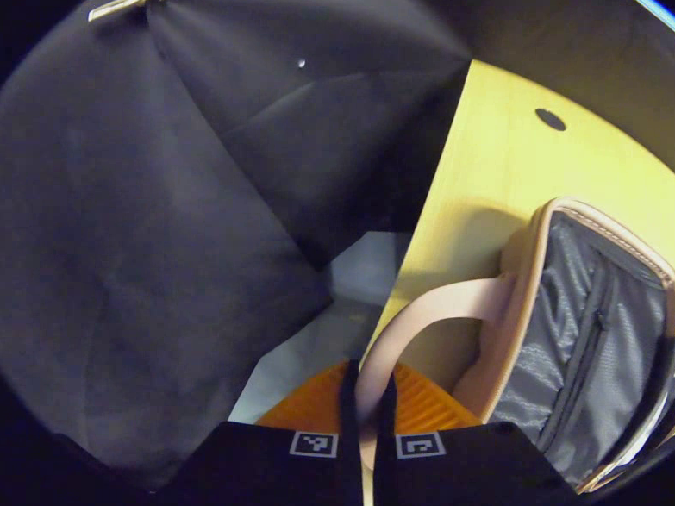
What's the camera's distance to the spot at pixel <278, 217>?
46.8 cm

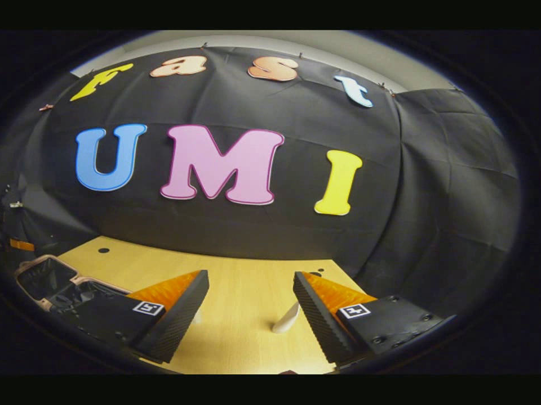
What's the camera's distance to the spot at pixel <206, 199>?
52.5 cm

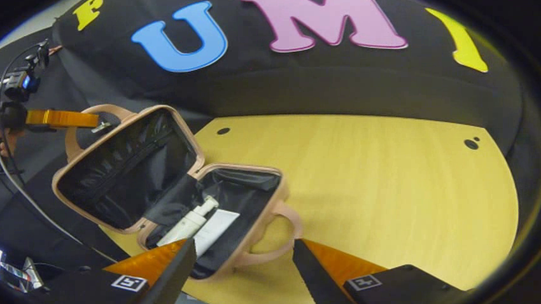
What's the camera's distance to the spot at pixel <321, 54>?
45.6 cm

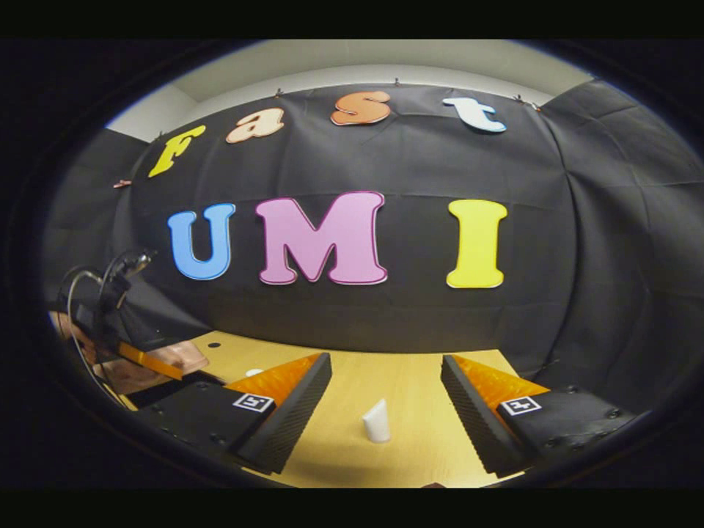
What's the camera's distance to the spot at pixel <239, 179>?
59.8 cm

